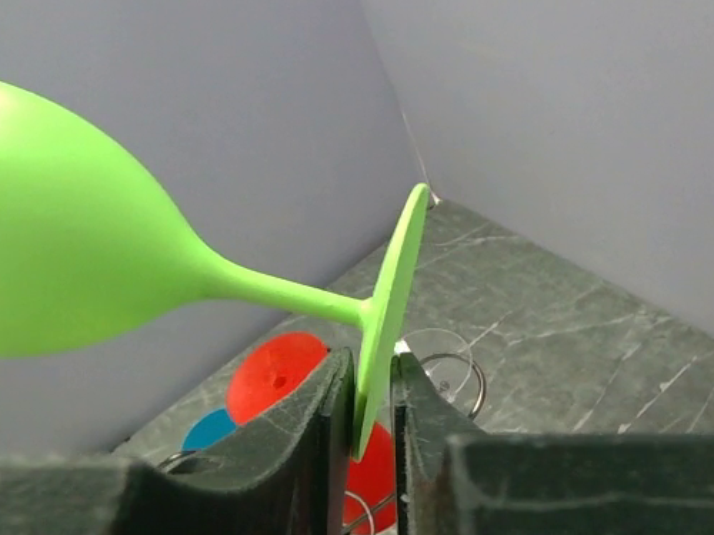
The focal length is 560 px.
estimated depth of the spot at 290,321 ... 92 centimeters
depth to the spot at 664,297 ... 66 centimeters
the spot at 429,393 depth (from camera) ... 11 centimeters
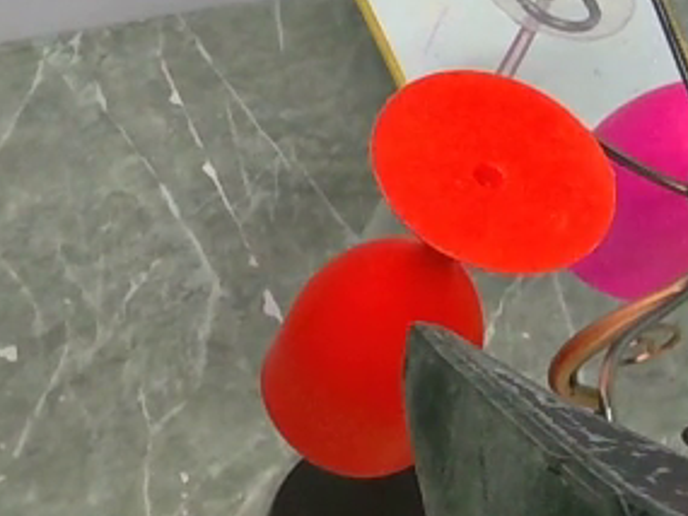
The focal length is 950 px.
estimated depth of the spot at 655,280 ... 48 centimeters
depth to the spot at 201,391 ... 60 centimeters
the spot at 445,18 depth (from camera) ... 69 centimeters
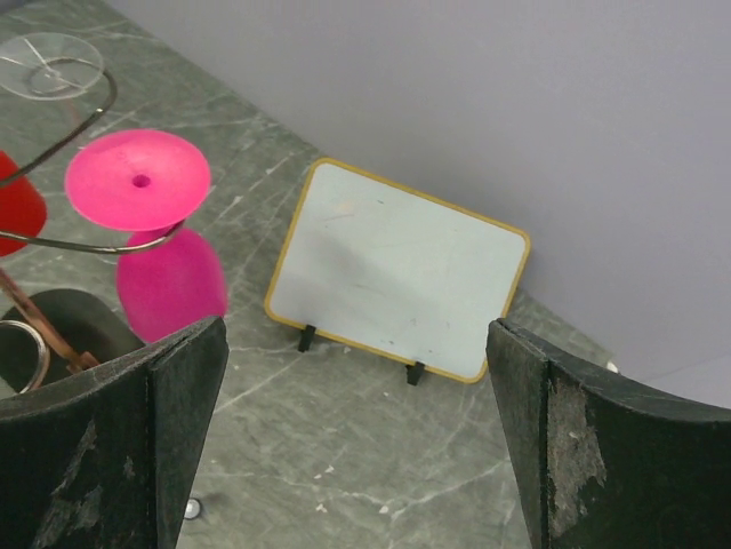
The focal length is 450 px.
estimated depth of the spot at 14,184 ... 35 centimeters
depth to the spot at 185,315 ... 34 centimeters
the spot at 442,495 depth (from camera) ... 54 centimeters
